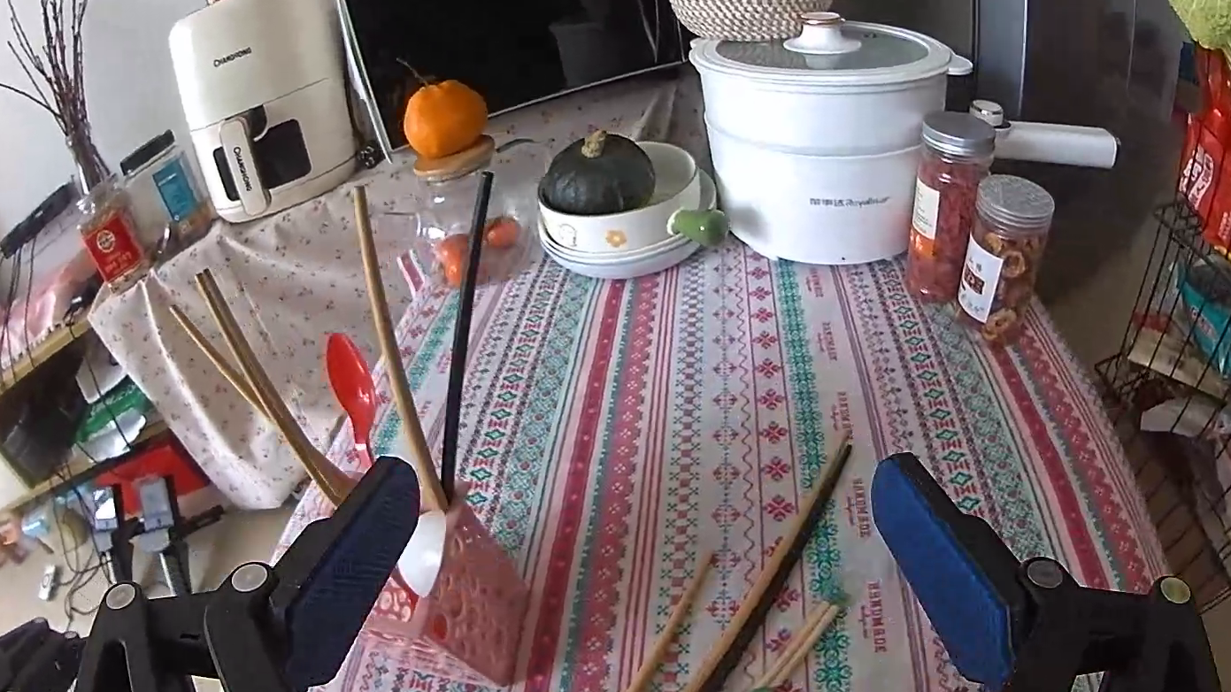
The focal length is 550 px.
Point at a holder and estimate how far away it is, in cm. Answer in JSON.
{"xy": [459, 610], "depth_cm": 19.9}
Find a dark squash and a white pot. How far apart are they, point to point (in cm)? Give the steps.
Dark squash: pixel (596, 176), depth ≈ 45.0 cm
White pot: pixel (811, 159), depth ≈ 38.4 cm
Offset in the image plane ≈ 16.6 cm
Depth offset = 45.0 − 38.4 = 6.6 cm
Straight-line distance = √(offset in the image plane² + depth offset²) = √(16.6² + 6.6²) = 17.9 cm
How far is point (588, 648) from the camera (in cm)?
24.0
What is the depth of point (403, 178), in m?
0.602
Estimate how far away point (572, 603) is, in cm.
26.2
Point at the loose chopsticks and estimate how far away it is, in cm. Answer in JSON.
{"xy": [733, 636], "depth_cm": 23.1}
